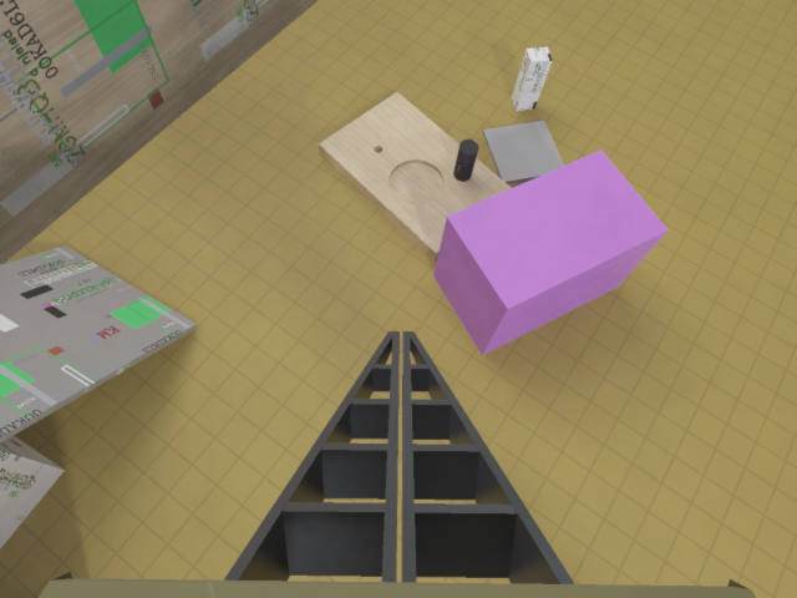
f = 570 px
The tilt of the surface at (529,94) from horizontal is 90 degrees.
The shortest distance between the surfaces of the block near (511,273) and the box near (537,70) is 11.3 centimetres.
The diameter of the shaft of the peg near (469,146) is 1.5 centimetres.
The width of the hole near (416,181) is 4.4 centimetres.
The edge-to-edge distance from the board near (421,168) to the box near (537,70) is 7.4 centimetres.
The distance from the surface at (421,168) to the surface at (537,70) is 12.5 centimetres.
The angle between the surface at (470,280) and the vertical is 0 degrees.
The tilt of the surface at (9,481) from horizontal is 90 degrees.
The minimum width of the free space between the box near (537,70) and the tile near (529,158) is 1.6 centimetres.
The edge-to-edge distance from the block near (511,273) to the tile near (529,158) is 3.9 centimetres.
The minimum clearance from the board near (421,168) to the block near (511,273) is 0.9 centimetres.
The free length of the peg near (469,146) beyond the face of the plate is 3.3 centimetres.
